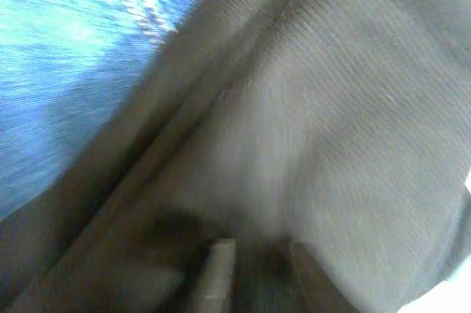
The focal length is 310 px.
Q1. Is the blue cloth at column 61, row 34 on the gripper's right or left side?
[1] left
[2] right
A1. 1

Q2. What is the forward (approach-axis) distance from the jaw tips to the blue cloth?
[1] 16.7 cm
[2] 1.8 cm
[3] 3.8 cm
[4] 8.0 cm
A2. 3

